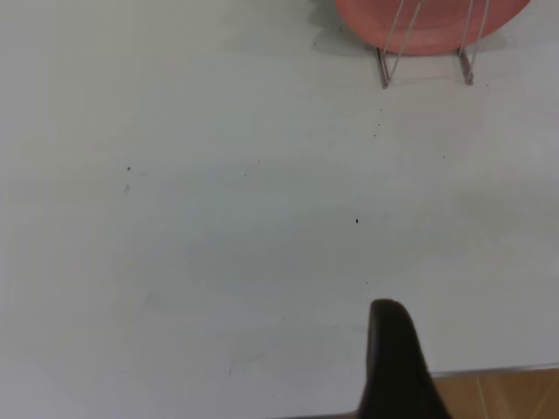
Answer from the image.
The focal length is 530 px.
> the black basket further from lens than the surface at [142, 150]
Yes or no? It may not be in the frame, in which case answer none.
none
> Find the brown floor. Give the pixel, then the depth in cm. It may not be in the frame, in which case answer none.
[507, 397], 40.3 centimeters
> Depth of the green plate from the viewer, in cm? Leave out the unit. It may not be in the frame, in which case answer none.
none
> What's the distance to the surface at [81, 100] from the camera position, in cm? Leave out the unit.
53.9
